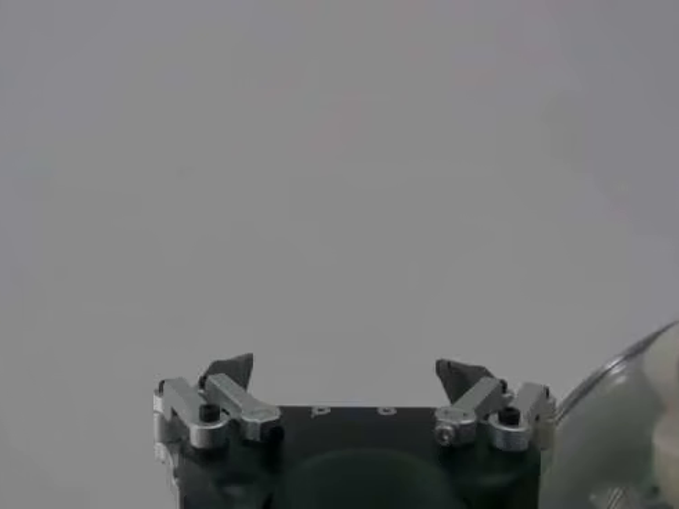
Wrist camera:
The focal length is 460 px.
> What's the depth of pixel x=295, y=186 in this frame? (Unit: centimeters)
57.5 centimeters.
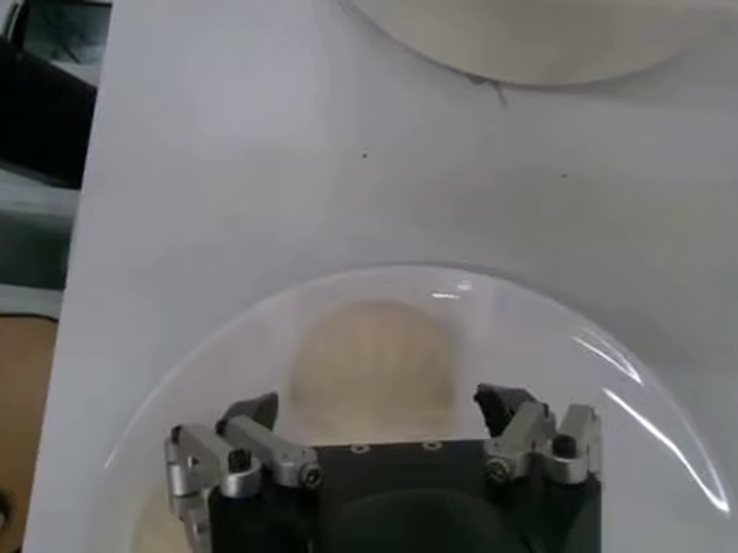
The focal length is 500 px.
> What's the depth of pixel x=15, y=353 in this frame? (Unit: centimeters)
99.2 centimeters.
